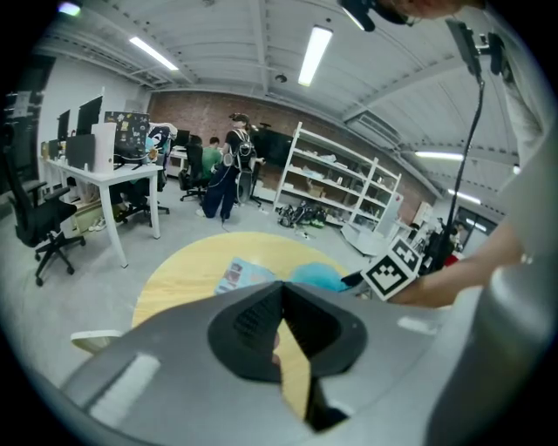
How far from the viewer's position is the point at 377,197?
346.5cm

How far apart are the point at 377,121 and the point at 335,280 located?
348.5cm

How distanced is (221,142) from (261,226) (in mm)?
2451

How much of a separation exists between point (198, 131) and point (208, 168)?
1.652m

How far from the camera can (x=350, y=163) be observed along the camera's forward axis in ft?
10.534

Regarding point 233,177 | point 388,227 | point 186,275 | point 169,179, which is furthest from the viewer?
point 388,227

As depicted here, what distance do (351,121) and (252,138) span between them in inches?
95.71

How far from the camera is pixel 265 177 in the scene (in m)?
3.293

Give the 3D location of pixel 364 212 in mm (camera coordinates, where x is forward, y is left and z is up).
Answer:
(3240, -2288, 103)

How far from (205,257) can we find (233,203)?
1.729 meters

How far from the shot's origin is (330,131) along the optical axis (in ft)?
9.728

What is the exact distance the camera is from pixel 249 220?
2.233 meters

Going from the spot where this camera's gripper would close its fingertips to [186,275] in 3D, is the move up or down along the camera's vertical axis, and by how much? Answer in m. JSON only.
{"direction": "down", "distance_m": 0.086}

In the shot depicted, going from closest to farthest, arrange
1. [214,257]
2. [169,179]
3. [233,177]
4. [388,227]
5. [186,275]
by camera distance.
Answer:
1. [186,275]
2. [214,257]
3. [233,177]
4. [169,179]
5. [388,227]

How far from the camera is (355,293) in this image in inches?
8.68

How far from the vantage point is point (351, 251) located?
2325 millimetres

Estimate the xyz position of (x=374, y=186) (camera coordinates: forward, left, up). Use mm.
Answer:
(3393, -2814, 870)

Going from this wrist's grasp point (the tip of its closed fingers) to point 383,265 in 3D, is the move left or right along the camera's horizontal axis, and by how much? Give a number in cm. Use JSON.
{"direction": "right", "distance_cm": 15.9}

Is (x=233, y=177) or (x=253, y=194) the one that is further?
(x=253, y=194)

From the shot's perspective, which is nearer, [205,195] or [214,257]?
[214,257]

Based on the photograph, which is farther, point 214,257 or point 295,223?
point 295,223

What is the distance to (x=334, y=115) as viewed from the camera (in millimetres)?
2783

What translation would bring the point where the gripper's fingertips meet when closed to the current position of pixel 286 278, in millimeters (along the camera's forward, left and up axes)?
(240, -9, -124)

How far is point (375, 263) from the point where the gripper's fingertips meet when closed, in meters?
0.171

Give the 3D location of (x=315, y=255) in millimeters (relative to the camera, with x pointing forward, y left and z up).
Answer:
(498, -138, -158)

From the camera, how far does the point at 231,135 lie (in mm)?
1489

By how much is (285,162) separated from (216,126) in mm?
2008
